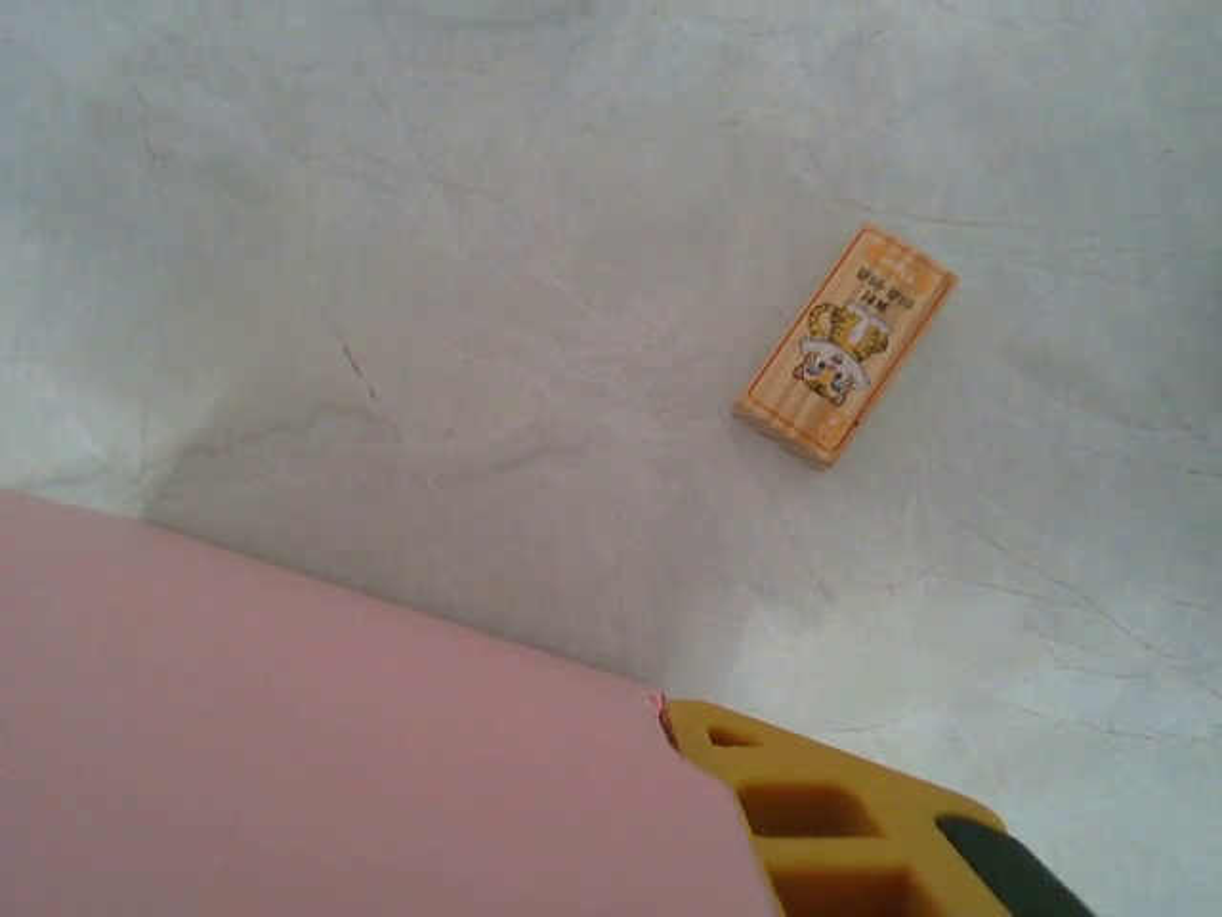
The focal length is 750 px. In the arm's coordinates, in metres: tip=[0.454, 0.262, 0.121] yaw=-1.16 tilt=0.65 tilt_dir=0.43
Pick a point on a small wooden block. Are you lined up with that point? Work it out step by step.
Small wooden block: pixel (850, 339)
Spot straight below the gripper: (617, 673)
Offset right in the image ~ 0.060 m
Offset up in the image ~ 0.082 m
Image right, in the arm's axes = (cos(yaw), sin(yaw)) = (cos(-1.16), sin(-1.16)) = (0.399, -0.917)
Image up, in the arm's axes = (-sin(yaw), cos(yaw)) = (0.917, 0.399)
Move = offset right * image right + offset up * image up = 0.060 * (0.399, -0.917) + 0.082 * (0.917, 0.399) = (0.099, -0.022) m
Goal = tip + move = (0.454, 0.262) + (0.099, -0.022) = (0.553, 0.240) m
Length of the move = sqrt(0.099**2 + (-0.022)**2) = 0.101 m
Lined up (within 0.02 m)? 0.101 >= 0.02, so no
